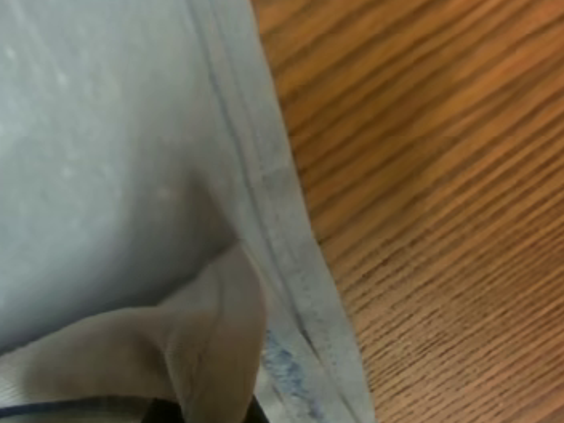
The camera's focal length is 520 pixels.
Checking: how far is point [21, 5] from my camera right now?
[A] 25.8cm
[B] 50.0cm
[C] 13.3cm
[C] 13.3cm
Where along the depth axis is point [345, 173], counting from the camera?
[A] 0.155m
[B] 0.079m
[A] 0.155m
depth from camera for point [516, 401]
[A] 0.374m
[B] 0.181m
[B] 0.181m
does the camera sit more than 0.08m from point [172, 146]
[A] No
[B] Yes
[B] Yes
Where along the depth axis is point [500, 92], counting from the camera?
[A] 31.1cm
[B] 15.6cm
[B] 15.6cm
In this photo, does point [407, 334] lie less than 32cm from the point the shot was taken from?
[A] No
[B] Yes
[B] Yes
